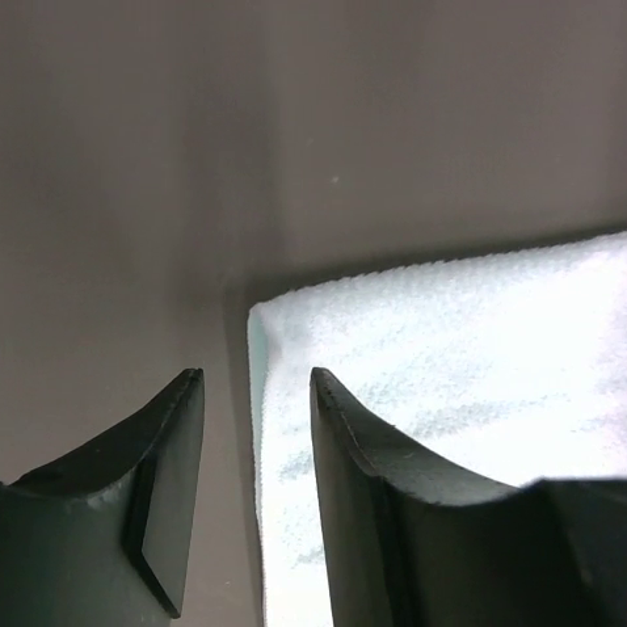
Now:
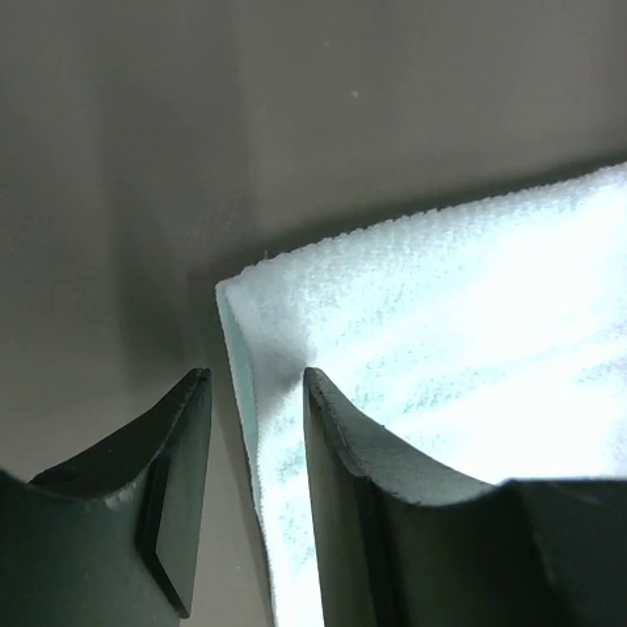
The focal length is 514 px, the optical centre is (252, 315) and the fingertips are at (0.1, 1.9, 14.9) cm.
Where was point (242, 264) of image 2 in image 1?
[273, 293]
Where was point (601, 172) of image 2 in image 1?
[597, 239]
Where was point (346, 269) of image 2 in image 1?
[360, 303]
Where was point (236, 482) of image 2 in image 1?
[241, 485]
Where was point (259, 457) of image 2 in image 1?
[261, 458]
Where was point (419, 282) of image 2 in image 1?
[421, 320]
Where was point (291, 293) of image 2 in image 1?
[312, 317]
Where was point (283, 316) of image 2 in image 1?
[302, 335]
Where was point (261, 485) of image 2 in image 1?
[262, 487]
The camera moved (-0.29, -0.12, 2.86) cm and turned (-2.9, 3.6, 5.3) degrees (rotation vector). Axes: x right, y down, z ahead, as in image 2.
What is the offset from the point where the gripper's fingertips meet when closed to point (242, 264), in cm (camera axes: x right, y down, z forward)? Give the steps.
Same point in image 1: (273, 293)
Lens distortion: small
Without the rotation = (273, 293) rotated by (2.9, -3.6, -5.3) degrees = (237, 267)
Shift in x = 237 - 242 = -5 px, too small to triangulate
Depth by eye ≈ 15.2 cm
Right of the camera = (x - centre x) × depth / focal length = (242 - 252) × 15.2 / 514 = -0.3 cm
Down from the camera = (y - centre y) × depth / focal length = (264 - 315) × 15.2 / 514 = -1.5 cm
From the fingertips = (right, down, depth) - fingertips = (-0.3, -1.5, 15.2) - (0.1, 1.9, 14.9) = (-0.4, -3.4, 0.3) cm
Between the fingers? no
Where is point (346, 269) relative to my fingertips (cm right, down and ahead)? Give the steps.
Same point in image 1: (360, 303)
Lens distortion: small
Without the rotation = (360, 303) rotated by (2.9, -3.6, -5.3) degrees = (324, 269)
Shift in x = 324 - 346 = -22 px
Pixels from centre = 324 - 252 = 72 px
Depth = (focal length × move right - pixels from centre × move ahead) / shift = (514 × (-0.29) - 72 × 2.86) / (-22) = (-149.06 - 205.92) / (-22) = -354.98 / (-22) = 16.1 cm
Right of the camera = (x - centre x) × depth / focal length = (346 - 252) × 16.1 / 514 = 2.9 cm
Down from the camera = (y - centre y) × depth / focal length = (269 - 315) × 16.1 / 514 = -1.4 cm
From the fingertips = (right, down, depth) - fingertips = (2.9, -1.4, 16.1) - (0.1, 1.9, 14.9) = (2.8, -3.3, 1.2) cm
Between the fingers? no
